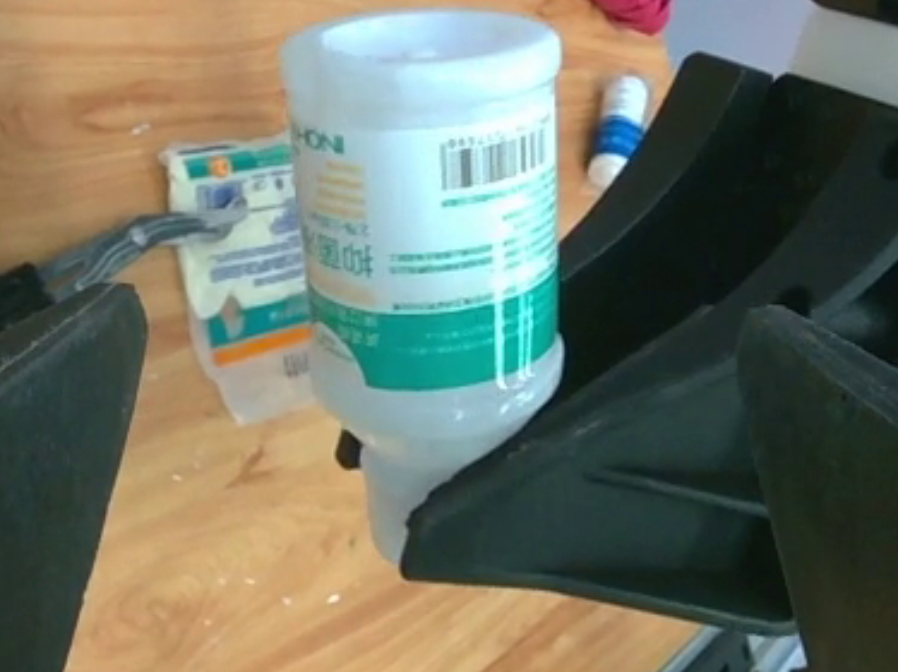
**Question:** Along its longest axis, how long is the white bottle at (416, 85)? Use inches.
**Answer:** approx. 3.1in

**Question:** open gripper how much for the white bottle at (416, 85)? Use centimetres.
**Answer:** approx. 4.2cm

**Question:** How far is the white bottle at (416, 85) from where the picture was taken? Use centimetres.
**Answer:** approx. 15.2cm

